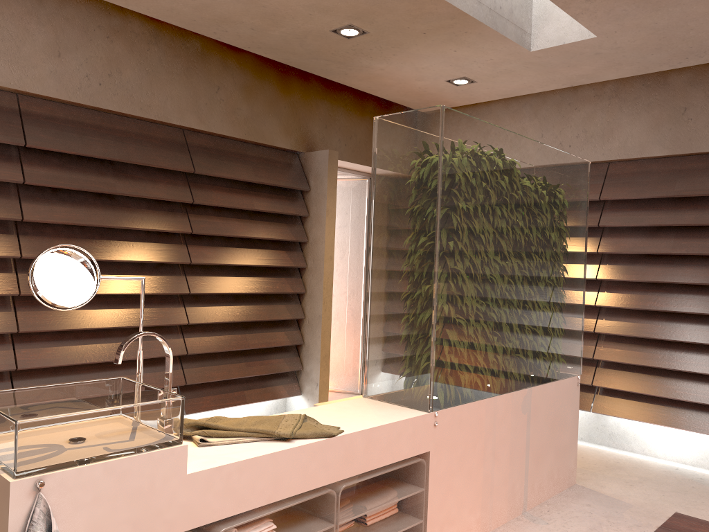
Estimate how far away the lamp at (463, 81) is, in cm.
434.1
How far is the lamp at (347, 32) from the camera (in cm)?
350.1
